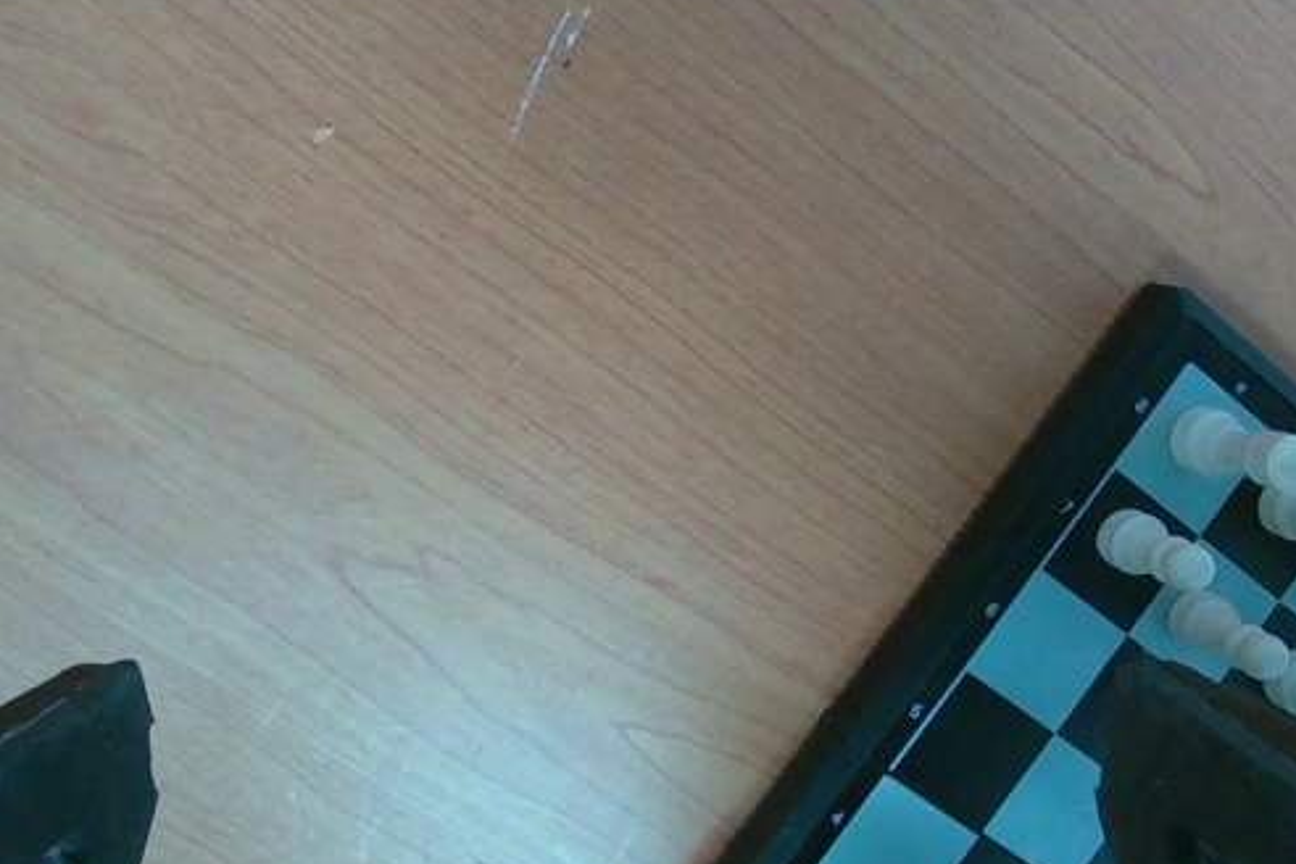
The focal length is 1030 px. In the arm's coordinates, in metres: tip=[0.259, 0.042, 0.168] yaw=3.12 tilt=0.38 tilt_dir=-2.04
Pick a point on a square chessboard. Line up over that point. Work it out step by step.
Square chessboard: at (925, 844)
Spot straight below the gripper: (517, 437)
Offset right in the image: about 0.101 m
Offset up in the image: about -0.107 m
Image right, in the arm's axes = (cos(yaw), sin(yaw)) = (cos(3.12), sin(3.12)) = (-1.000, 0.022)
Image up, in the arm's axes = (-sin(yaw), cos(yaw)) = (-0.022, -1.000)
Move = offset right * image right + offset up * image up = 0.101 * (-1.000, 0.022) + (-0.107) * (-0.022, -1.000) = (-0.099, 0.109) m
New position = tip + move = (0.259, 0.042) + (-0.099, 0.109) = (0.160, 0.151) m
Distance to move = sqrt((-0.099)^2 + 0.109^2) = 0.147 m
Already lined up (within 0.02 m)? 0.147 >= 0.02, so no
